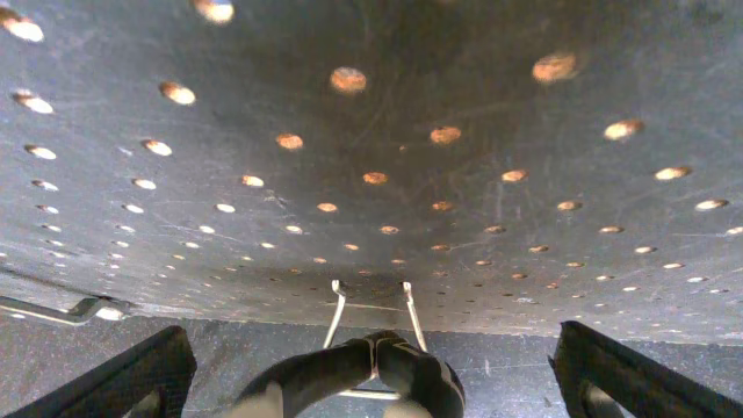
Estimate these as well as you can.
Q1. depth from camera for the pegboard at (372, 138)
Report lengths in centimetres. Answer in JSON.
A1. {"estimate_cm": 6.0}

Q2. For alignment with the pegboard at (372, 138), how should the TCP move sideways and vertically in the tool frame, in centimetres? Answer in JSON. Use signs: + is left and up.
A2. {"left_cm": -0.2, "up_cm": 5.8}

